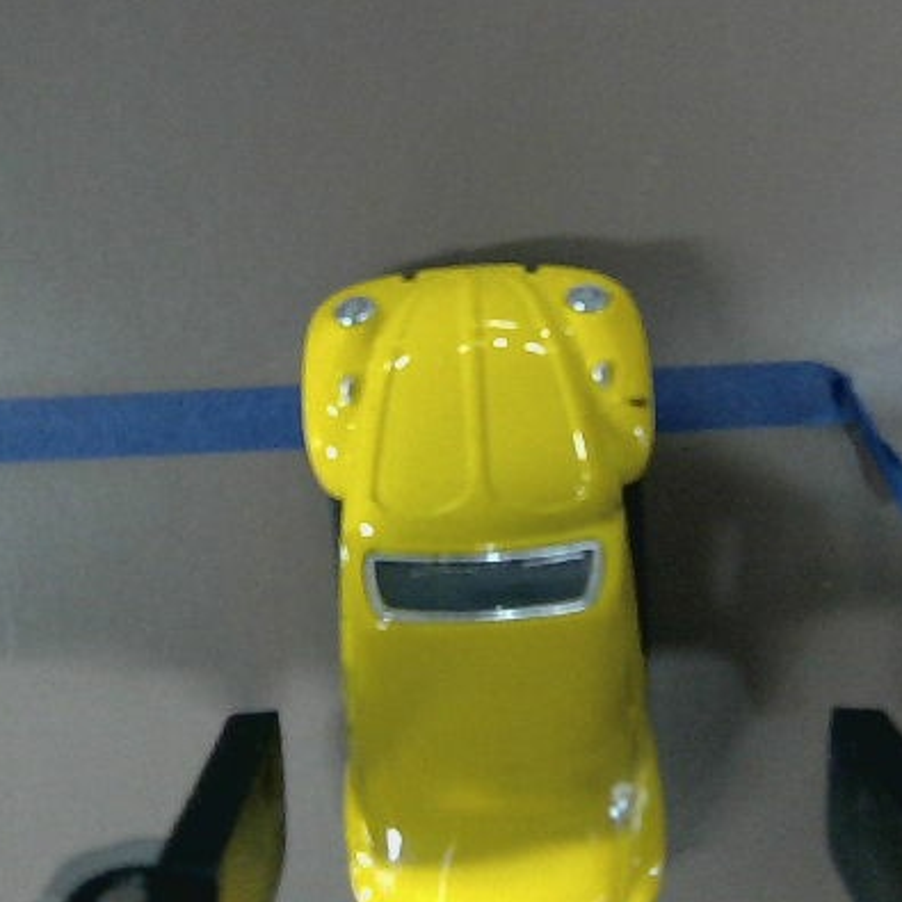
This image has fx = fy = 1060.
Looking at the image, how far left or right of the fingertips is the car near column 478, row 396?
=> left 13 millimetres
